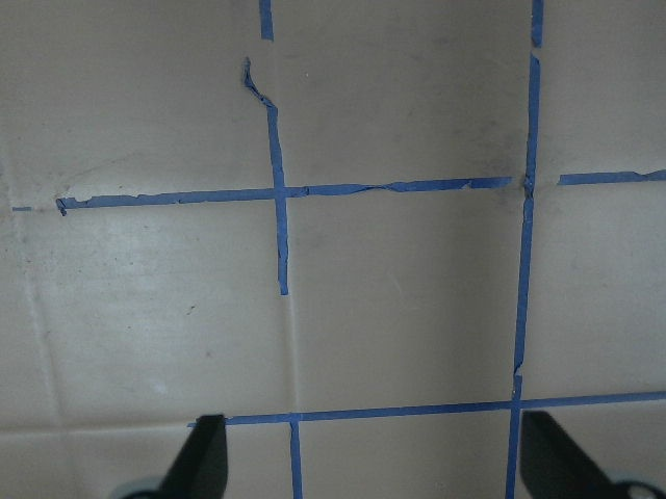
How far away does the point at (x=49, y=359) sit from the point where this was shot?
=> 485 millimeters
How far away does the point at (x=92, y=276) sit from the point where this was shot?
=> 465 millimeters
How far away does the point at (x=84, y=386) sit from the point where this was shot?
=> 494 millimeters
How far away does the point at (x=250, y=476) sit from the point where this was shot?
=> 526 millimeters
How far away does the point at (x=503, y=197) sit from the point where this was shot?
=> 460 millimeters
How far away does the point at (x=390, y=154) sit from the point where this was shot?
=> 447 millimeters
